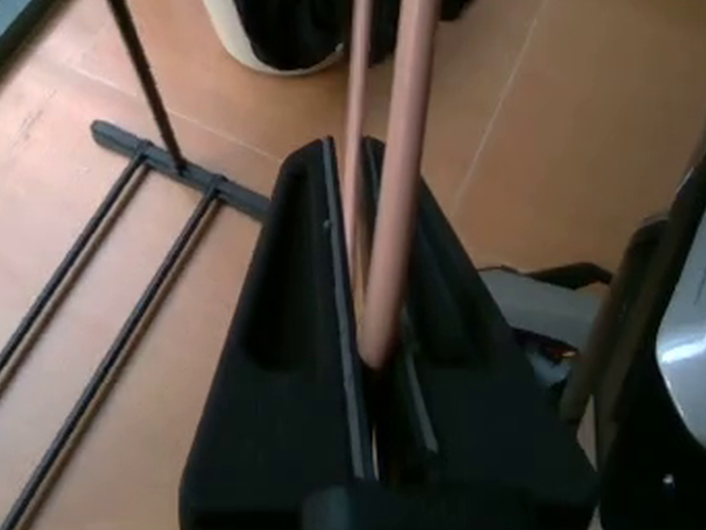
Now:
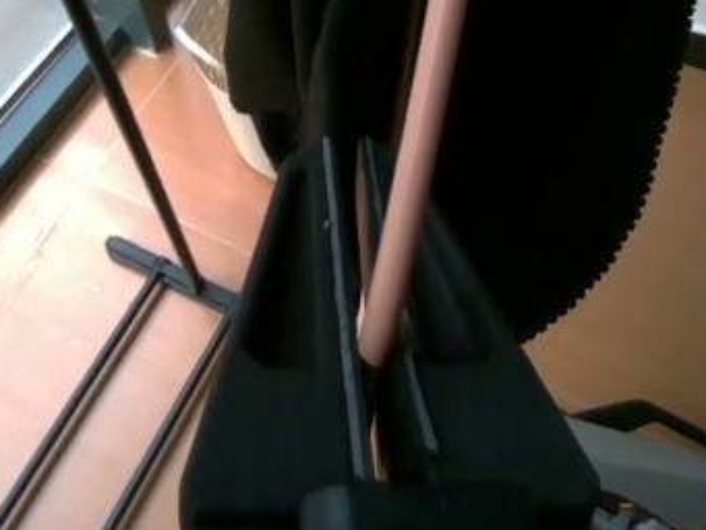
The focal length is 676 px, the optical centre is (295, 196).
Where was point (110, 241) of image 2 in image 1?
[96, 125]
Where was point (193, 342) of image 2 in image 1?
[175, 218]
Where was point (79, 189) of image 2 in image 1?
[65, 76]
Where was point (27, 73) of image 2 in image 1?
out of view
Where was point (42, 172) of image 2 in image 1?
[27, 60]
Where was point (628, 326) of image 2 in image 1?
[586, 210]
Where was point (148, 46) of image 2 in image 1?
out of view
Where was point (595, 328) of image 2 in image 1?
[555, 212]
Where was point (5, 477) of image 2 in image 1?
out of view
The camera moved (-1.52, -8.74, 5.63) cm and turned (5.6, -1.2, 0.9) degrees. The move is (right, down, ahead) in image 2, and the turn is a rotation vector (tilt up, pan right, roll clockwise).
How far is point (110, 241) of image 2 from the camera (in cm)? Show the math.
Match in image 1: (96, 125)
Lens distortion: small
Corrected for the turn = (96, 125) rotated by (-5.6, 1.2, -0.9) degrees = (112, 195)
Parallax in y = 195 - 241 = -46 px
Pixels from centre = 195 - 196 = -1 px
Depth = (focal length × move down - pixels from centre × move ahead) / parallax = (676 × (-8.74) - (-1) × 5.63) / (-46) = (-5908.24 - (-5.63)) / (-46) = -5902.61 / (-46) = 128.3 cm
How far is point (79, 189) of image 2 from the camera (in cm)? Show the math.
Match in image 1: (65, 76)
Lens distortion: small
Corrected for the turn = (65, 76) rotated by (-5.6, 1.2, -0.9) degrees = (82, 147)
Parallax in y = 147 - 189 = -42 px
Pixels from centre = 147 - 196 = -49 px
Depth = (focal length × move down - pixels from centre × move ahead) / parallax = (676 × (-8.74) - (-49) × 5.63) / (-42) = (-5908.24 - (-275.87)) / (-42) = -5632.37 / (-42) = 134.1 cm
